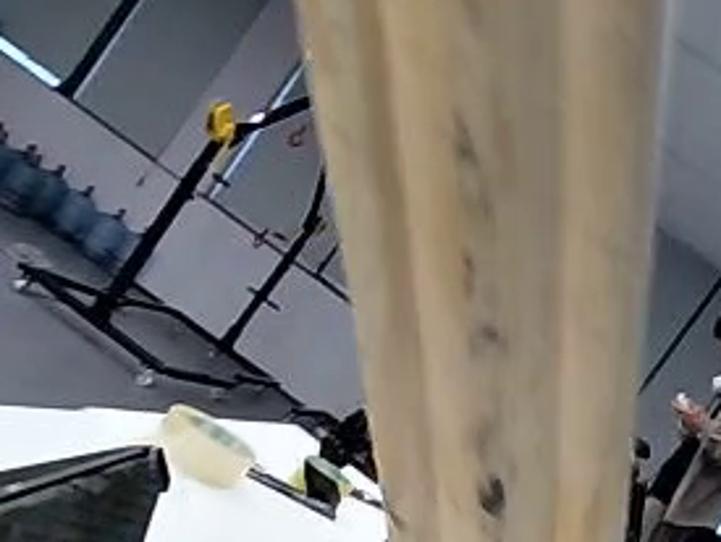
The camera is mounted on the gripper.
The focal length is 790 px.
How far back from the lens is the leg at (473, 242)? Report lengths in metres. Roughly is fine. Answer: 0.09
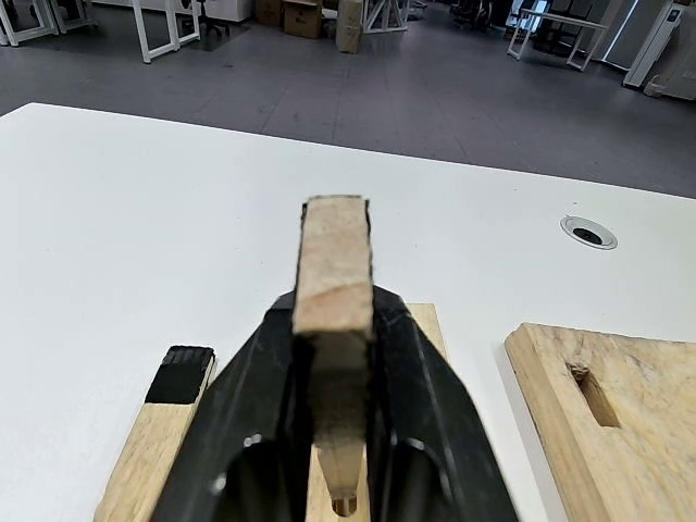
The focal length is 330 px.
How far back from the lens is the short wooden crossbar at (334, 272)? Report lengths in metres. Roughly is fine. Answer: 0.06
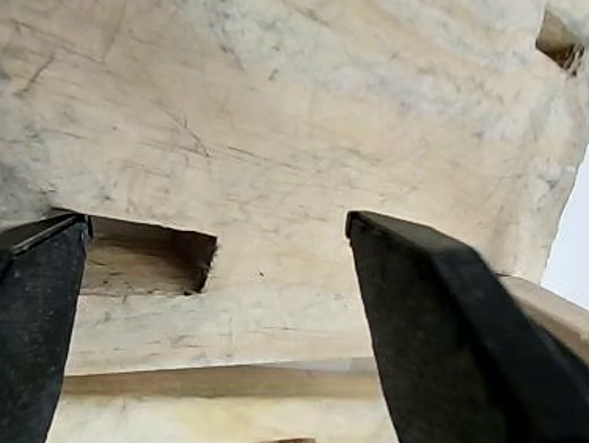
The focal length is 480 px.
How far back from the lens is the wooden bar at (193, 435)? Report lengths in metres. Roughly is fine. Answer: 0.12
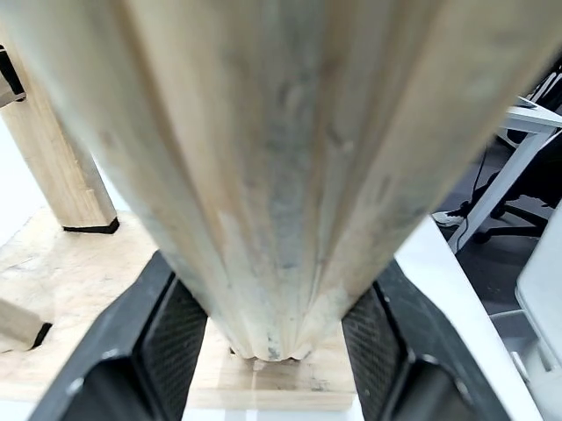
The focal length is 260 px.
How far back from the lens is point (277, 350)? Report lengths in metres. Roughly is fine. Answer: 0.09
